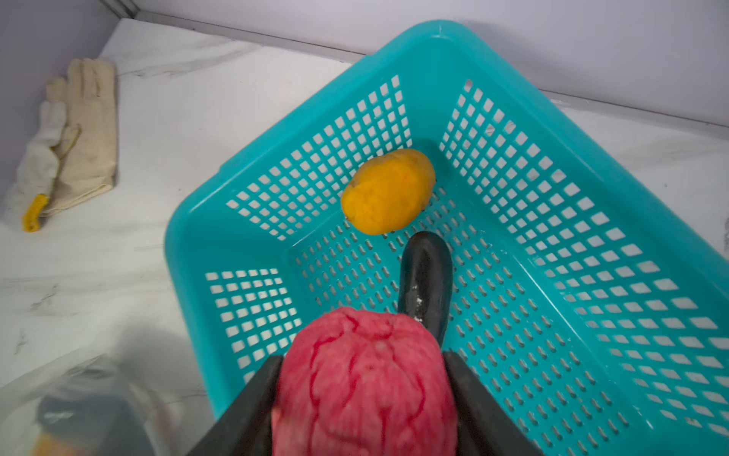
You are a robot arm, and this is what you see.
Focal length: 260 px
Suppose the fingertips of the gripper sit at the origin. Along the camera axes, x right, y down, z forward, where is the dark eggplant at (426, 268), in inches?
(2.2, -0.6, 4.5)
